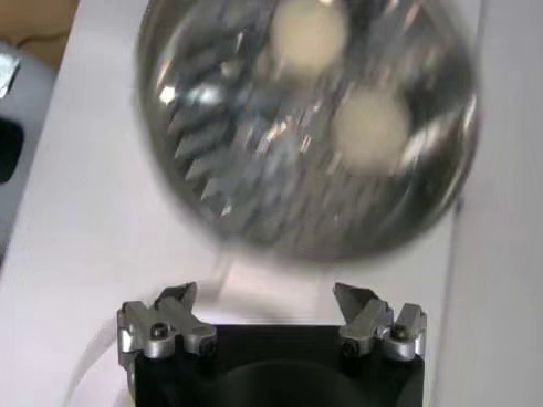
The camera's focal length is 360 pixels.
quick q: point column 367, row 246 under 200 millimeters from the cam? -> No
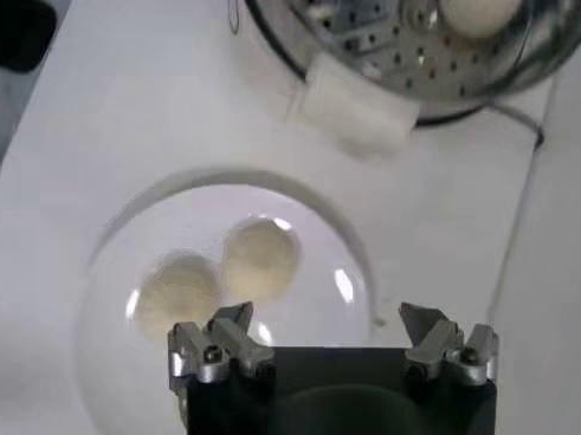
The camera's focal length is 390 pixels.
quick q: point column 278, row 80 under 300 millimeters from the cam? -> No
